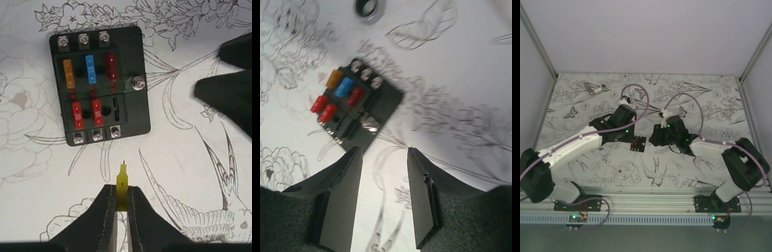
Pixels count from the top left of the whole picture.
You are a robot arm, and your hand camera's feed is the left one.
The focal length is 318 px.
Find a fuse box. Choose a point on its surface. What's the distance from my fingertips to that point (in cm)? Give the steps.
Where the fingertips would meet: at (112, 191), depth: about 15.0 cm
Fuse box: at (100, 85), depth: about 23.4 cm
Ahead = object depth - fingertip depth = 23.4 - 15.0 = 8.4 cm
Right of the fingertips: about -1.2 cm
Down from the fingertips: about -6.8 cm
Distance = sqrt(ahead^2 + right^2 + down^2) = sqrt(8.4^2 + (-1.2)^2 + (-6.8)^2) = 10.9 cm
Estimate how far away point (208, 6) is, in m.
0.26
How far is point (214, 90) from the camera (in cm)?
19.4
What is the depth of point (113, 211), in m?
0.11
